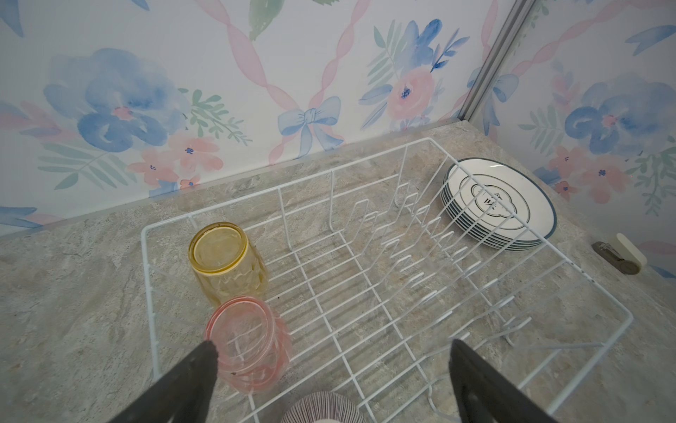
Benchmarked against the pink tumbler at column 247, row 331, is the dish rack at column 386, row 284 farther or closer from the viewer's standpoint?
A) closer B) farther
B
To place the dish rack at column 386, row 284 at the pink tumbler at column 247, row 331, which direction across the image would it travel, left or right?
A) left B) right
A
